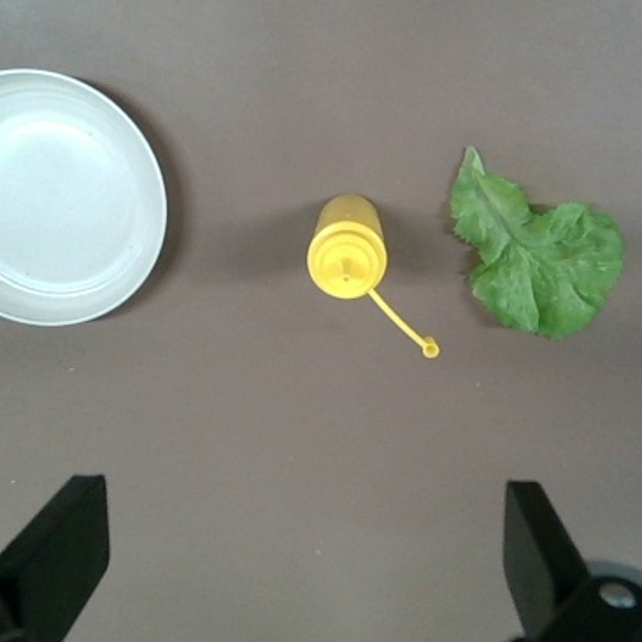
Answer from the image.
Input: gripper close to the leaf: should it move right or left to line up?
Output: Right.
Input: Answer right or left: where is the yellow squeeze bottle relative to the leaf in the photo?
Output: Left.
Input: Moving 0.39 m along the pointing direction, do the gripper's fingertips overshoot the yellow squeeze bottle? Answer yes or no.
Output: Yes.
Input: Considering only down and up in the image, which one brings the gripper closer to the yellow squeeze bottle?
Output: Up.
